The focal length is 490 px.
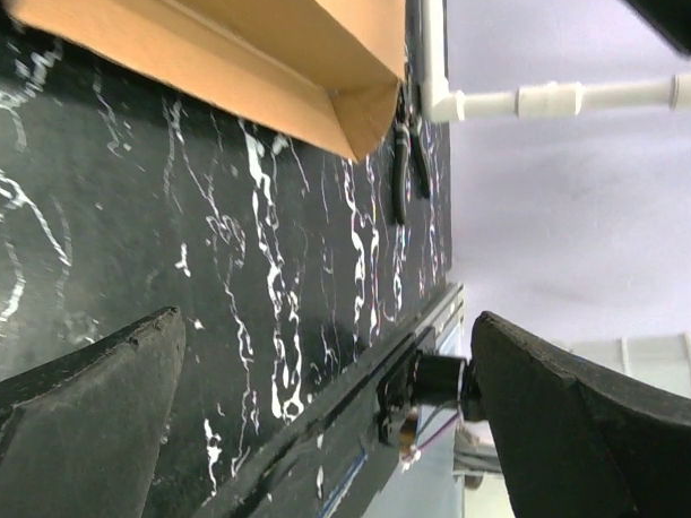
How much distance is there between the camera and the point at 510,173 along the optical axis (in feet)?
2.509

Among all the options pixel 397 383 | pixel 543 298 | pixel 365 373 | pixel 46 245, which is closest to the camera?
pixel 46 245

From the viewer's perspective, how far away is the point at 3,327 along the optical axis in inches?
6.35

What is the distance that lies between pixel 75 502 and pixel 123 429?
0.83 inches

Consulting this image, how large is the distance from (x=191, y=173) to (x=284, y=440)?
0.194 meters

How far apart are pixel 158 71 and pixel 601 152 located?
2.280 feet

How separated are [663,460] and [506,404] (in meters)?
0.056

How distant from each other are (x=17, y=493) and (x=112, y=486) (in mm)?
33

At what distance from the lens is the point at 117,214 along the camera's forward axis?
20.2cm

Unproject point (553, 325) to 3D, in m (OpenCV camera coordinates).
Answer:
(0.334, 0.106, 0.791)

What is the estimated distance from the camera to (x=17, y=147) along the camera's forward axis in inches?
6.42

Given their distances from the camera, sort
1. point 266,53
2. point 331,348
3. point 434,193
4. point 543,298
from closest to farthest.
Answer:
1. point 266,53
2. point 331,348
3. point 434,193
4. point 543,298

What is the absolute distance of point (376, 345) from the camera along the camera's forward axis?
49.0cm

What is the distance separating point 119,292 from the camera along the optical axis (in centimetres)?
20.5

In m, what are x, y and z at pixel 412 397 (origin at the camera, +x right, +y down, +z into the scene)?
(0.078, 0.162, 0.574)

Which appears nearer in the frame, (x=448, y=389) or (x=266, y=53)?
(x=266, y=53)

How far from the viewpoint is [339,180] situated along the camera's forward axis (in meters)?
0.401

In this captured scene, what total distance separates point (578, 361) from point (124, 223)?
0.180 metres

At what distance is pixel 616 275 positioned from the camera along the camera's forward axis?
737 millimetres

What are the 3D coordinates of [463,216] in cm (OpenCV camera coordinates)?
(19.3, -7.0, 80.9)

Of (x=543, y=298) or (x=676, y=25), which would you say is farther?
(x=543, y=298)

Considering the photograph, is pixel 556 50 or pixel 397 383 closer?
pixel 397 383

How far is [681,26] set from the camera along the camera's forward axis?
25.1 cm
